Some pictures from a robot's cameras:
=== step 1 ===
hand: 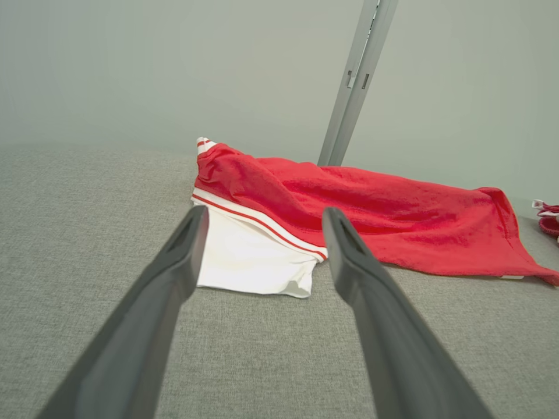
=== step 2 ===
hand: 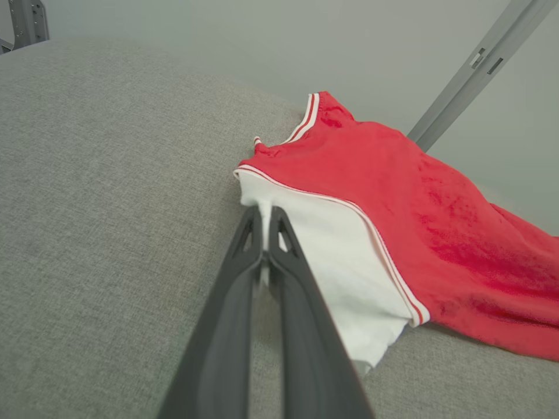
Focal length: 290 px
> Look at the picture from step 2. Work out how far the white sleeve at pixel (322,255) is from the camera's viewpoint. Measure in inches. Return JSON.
{"value_in": 5.8}
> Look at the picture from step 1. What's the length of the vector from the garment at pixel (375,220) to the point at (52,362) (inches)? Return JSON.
{"value_in": 12.2}
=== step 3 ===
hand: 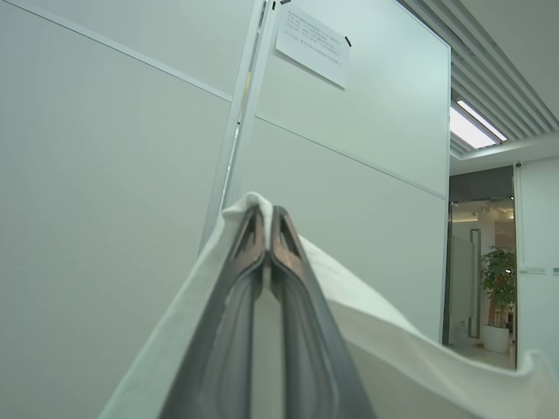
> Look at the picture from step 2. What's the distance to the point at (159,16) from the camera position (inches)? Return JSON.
{"value_in": 23.9}
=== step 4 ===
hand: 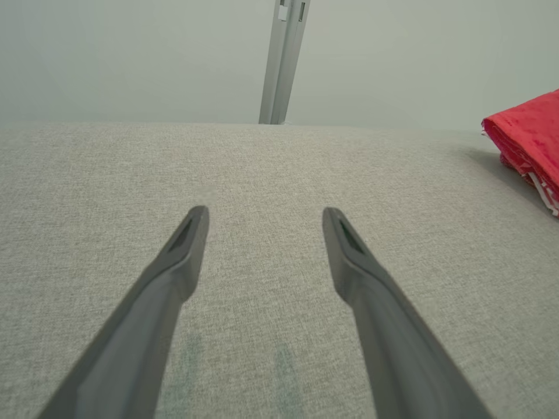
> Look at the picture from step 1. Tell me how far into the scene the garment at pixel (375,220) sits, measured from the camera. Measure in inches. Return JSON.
{"value_in": 13.0}
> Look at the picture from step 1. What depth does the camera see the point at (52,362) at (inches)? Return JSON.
{"value_in": 6.3}
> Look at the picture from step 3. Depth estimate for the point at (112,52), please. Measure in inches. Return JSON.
{"value_in": 23.2}
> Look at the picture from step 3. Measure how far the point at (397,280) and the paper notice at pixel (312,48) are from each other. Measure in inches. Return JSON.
{"value_in": 34.7}
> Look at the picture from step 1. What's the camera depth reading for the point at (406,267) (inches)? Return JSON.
{"value_in": 11.7}
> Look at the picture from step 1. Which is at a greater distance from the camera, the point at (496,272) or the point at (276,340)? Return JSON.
{"value": "point at (496,272)"}
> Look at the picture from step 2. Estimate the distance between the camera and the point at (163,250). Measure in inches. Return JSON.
{"value_in": 6.8}
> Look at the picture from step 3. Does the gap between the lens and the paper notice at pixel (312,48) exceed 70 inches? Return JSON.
{"value": false}
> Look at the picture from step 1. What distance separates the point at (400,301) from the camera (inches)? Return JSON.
{"value_in": 2.8}
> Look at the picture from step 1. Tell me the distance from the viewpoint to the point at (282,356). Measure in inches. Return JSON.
{"value_in": 7.8}
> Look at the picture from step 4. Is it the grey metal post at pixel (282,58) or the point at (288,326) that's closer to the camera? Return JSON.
{"value": "point at (288,326)"}
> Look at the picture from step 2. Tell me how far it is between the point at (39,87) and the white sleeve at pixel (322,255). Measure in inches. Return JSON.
{"value_in": 11.5}
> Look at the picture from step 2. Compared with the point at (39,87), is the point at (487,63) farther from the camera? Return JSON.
{"value": true}
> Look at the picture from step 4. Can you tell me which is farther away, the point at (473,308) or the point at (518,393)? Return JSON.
{"value": "point at (473,308)"}
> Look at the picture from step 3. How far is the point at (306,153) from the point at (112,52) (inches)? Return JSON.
{"value_in": 22.8}
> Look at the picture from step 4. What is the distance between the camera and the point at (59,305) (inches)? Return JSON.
{"value_in": 5.6}
